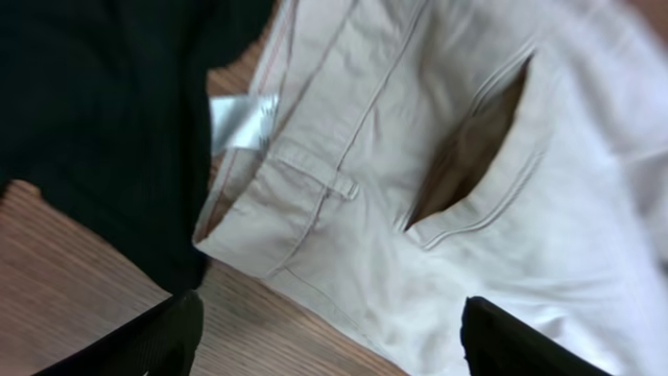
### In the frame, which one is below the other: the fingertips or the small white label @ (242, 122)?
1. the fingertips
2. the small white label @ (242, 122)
1

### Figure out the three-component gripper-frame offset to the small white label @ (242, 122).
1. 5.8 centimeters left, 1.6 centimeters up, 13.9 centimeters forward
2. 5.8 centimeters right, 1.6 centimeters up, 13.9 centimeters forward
1

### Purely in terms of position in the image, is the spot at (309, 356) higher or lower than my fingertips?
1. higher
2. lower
2

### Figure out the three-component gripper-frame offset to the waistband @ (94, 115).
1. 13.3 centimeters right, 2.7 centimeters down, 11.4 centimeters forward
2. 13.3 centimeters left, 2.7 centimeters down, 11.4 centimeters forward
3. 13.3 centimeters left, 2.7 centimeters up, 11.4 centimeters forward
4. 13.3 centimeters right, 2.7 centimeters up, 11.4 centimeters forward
3

